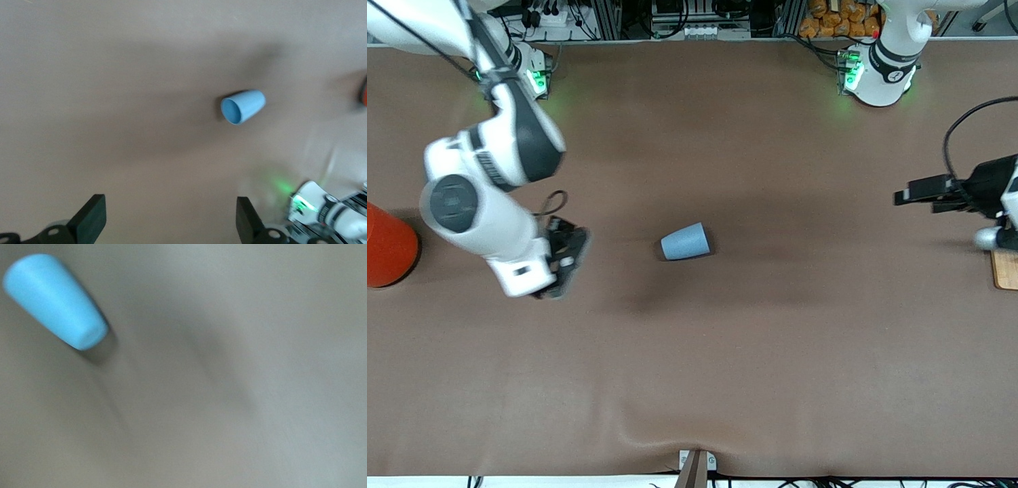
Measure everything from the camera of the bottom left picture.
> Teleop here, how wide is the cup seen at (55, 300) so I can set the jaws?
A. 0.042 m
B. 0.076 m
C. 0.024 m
B.
